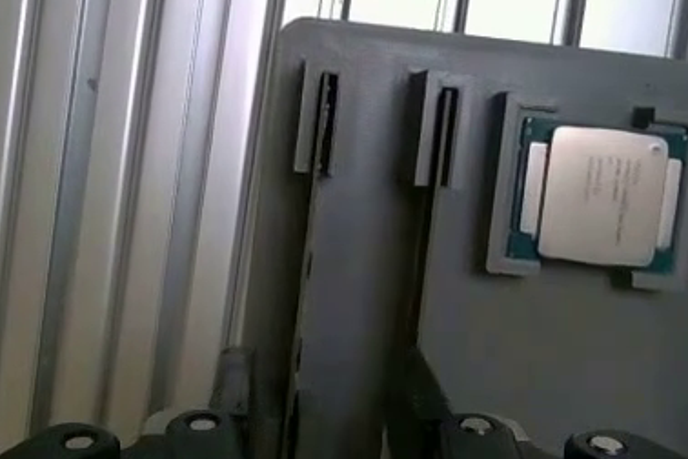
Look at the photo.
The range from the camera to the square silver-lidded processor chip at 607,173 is 22 cm.
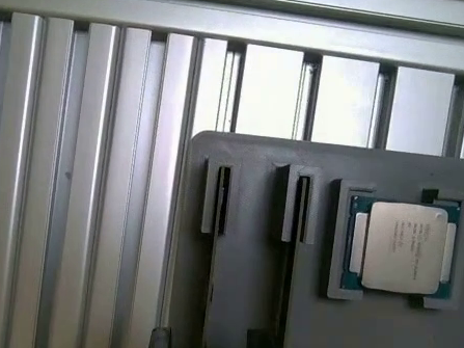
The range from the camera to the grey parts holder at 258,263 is 21 cm.
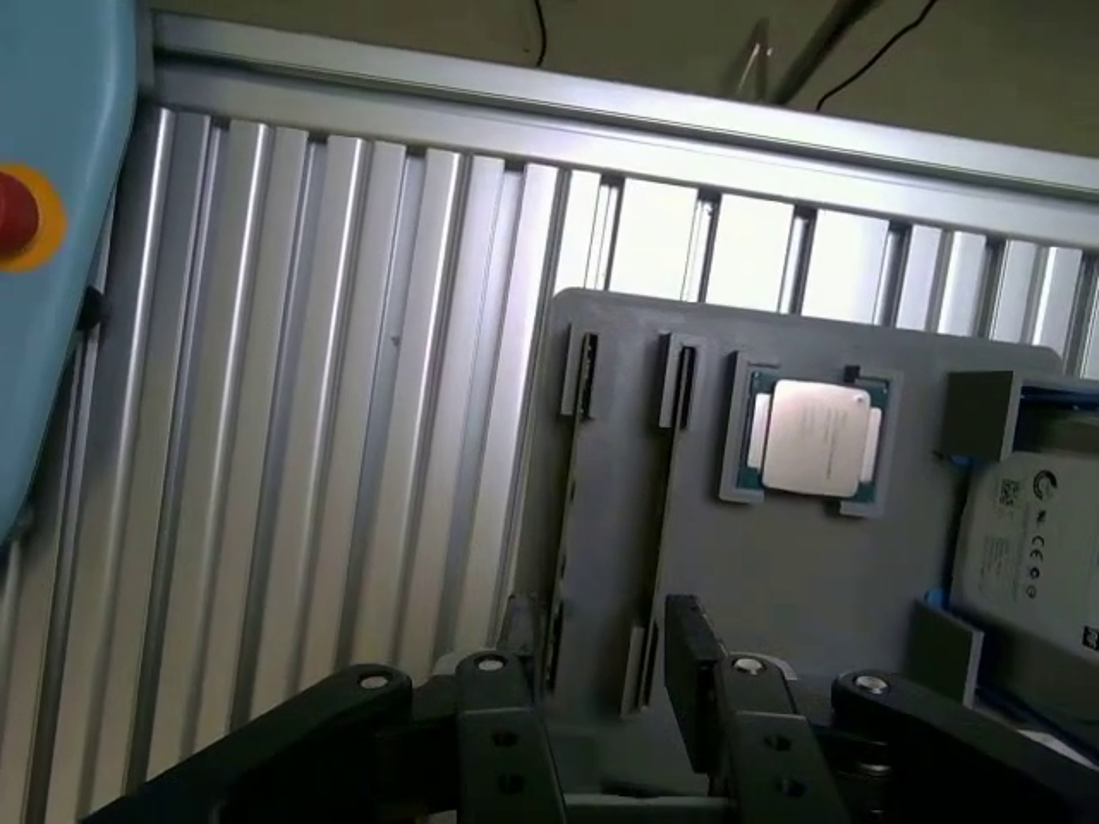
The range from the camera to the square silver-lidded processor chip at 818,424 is 26 cm.
